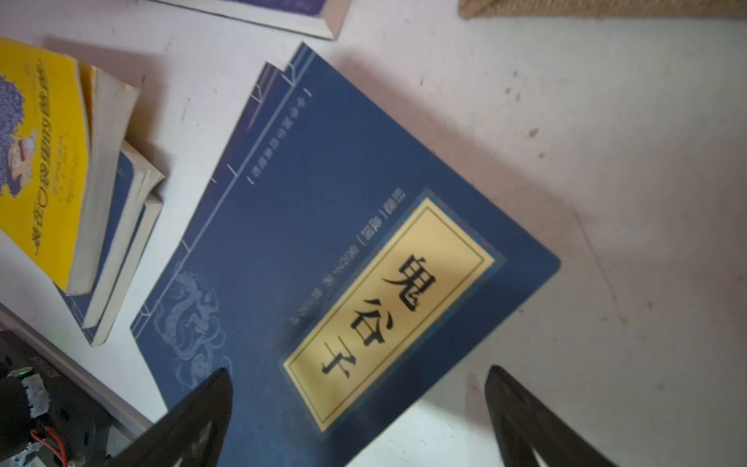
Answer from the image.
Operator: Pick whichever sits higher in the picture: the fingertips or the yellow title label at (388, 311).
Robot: In the picture, the yellow title label at (388, 311) appears higher than the fingertips.
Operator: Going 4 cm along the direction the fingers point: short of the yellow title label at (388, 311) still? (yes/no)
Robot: No.
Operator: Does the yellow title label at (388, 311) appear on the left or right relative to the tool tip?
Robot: Should be right.
